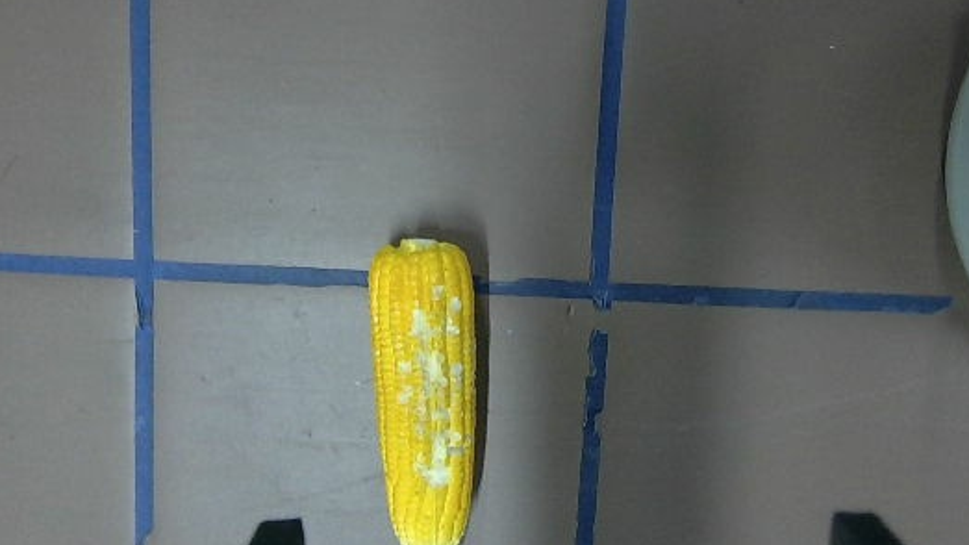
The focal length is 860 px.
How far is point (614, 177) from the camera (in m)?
0.440
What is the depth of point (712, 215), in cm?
44.3
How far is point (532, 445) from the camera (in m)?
0.460
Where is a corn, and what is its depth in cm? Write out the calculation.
Position in the image: (421, 280)
Edges: (378, 418), (474, 413)
Size in the image = √((474 - 378)² + (418 - 413)²) = 96 px
Real size ≈ 4.7 cm
Depth = focal length × real size / size in the image = 860 × 4.7 / 96 = 42.1 cm
